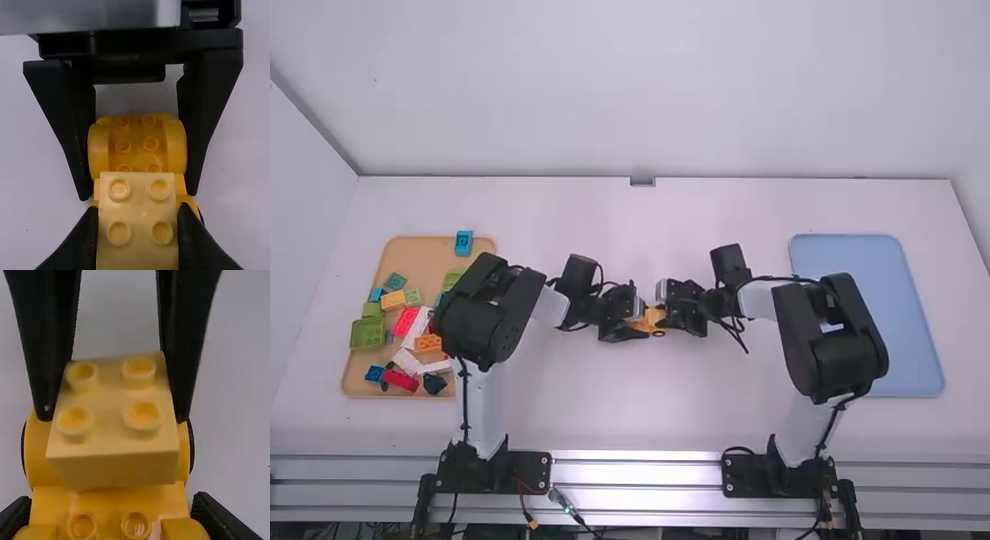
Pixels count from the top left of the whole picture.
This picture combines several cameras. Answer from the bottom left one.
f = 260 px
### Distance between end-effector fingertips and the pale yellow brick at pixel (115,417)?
1.7 inches

